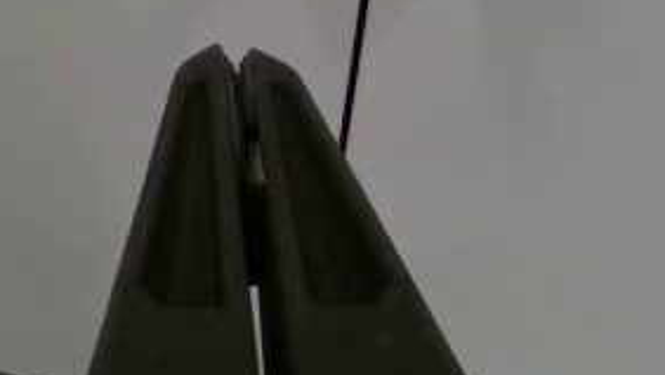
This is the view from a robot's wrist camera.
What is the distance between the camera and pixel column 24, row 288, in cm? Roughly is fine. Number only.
55
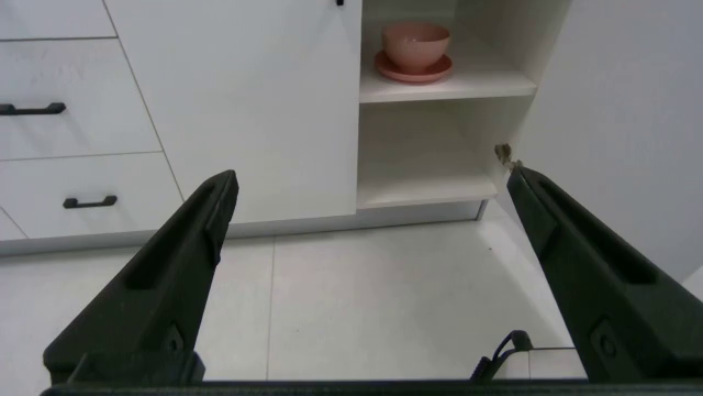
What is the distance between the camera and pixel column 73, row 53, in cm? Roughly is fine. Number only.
58
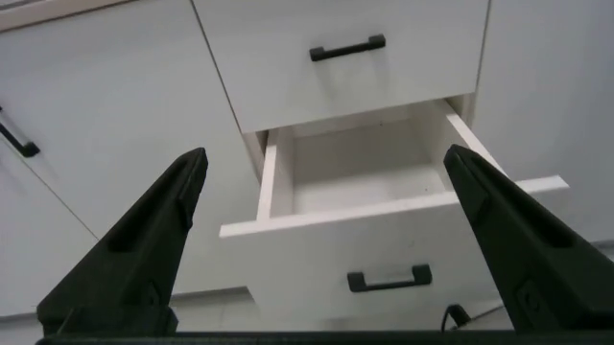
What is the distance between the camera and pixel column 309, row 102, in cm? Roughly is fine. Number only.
49
